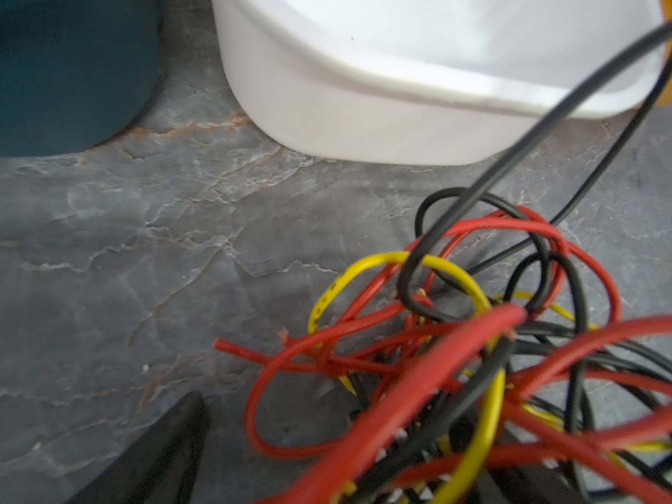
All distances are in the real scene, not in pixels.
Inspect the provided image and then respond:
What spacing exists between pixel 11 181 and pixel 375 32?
16.4 cm

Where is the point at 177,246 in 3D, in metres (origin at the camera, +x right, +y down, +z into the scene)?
(-0.060, -0.002, 0.103)

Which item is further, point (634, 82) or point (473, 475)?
point (634, 82)

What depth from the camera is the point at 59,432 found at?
84 mm

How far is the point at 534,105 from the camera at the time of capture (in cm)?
7.9

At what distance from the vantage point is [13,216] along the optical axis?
88 mm

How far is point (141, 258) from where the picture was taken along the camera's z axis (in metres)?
0.099

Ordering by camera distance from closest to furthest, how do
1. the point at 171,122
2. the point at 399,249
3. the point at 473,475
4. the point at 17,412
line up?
1. the point at 473,475
2. the point at 17,412
3. the point at 171,122
4. the point at 399,249

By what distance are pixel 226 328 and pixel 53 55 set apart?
0.276ft

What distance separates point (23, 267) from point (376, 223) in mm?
130

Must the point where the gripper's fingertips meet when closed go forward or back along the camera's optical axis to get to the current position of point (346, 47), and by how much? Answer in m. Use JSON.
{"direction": "back", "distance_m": 0.034}

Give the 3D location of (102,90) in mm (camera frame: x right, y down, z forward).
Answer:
(-67, -43, 76)

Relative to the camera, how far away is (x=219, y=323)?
0.104 meters

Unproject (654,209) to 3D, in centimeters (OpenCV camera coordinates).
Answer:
(21.6, -2.7, 20.5)

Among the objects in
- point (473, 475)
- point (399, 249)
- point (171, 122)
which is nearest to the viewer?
point (473, 475)

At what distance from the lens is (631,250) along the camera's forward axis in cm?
18.9

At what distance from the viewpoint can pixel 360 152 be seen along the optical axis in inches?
4.42

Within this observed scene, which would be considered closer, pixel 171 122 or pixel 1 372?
pixel 1 372

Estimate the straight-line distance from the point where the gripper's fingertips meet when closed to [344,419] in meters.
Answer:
0.025

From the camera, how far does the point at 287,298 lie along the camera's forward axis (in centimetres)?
11.4

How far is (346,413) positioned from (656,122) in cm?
30.0

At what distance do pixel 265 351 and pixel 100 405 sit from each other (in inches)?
2.15

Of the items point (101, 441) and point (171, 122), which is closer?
point (101, 441)

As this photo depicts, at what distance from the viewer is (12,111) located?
64 millimetres

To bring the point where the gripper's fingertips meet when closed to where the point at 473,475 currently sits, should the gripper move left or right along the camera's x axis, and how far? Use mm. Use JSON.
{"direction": "right", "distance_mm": 35}

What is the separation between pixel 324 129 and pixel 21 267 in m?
0.109

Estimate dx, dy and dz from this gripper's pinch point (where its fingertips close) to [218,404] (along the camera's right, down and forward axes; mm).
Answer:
(-36, 1, 5)
